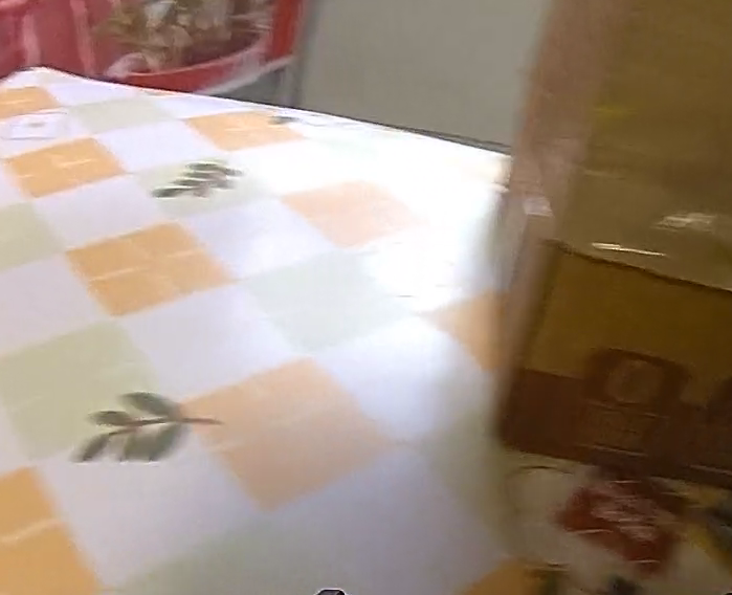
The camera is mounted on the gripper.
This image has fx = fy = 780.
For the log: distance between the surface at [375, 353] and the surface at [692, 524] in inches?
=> 5 inches
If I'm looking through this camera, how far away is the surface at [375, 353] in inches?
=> 12 inches
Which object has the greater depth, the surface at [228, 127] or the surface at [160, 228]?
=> the surface at [228, 127]
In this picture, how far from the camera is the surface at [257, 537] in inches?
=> 9 inches
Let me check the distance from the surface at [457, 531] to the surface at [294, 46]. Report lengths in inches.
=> 51 inches
